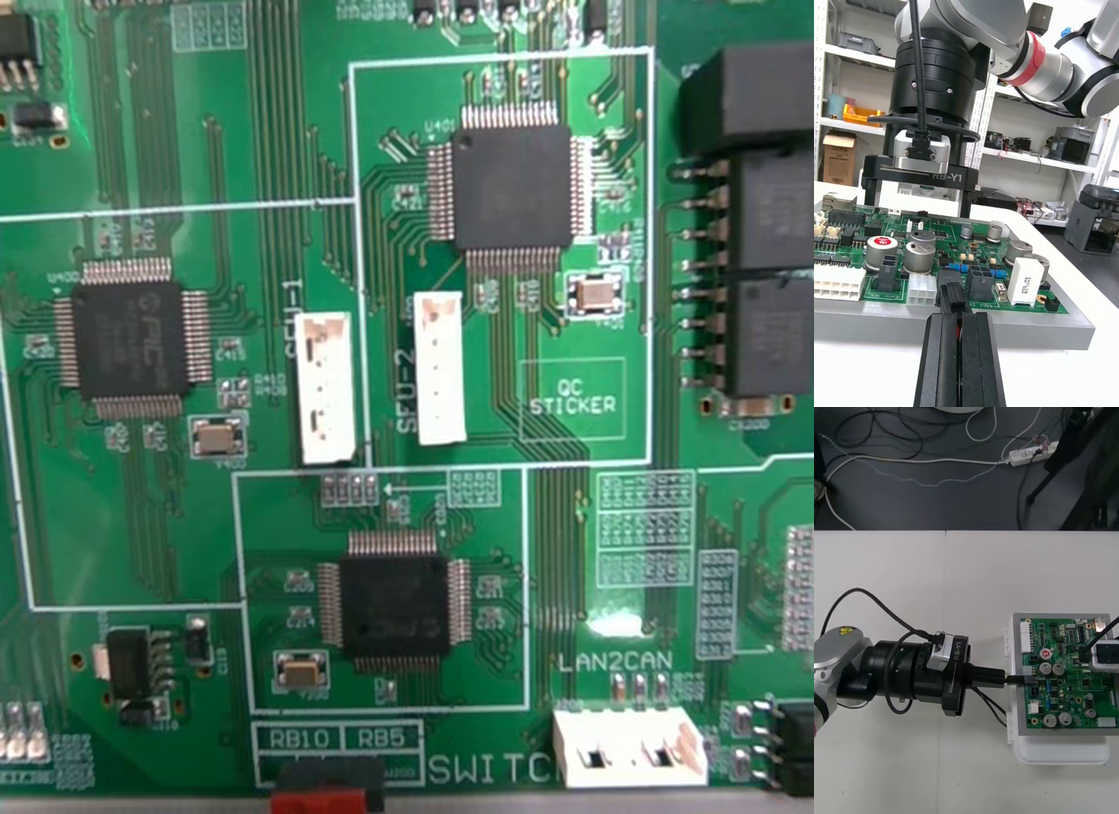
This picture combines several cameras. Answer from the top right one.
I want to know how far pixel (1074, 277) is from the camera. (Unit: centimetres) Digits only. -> 54
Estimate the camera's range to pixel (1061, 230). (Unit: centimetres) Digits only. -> 303
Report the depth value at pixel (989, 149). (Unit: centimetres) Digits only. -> 255
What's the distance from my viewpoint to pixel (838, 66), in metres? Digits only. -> 2.42
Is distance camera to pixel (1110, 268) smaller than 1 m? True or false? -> false
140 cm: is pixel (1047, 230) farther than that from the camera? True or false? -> true
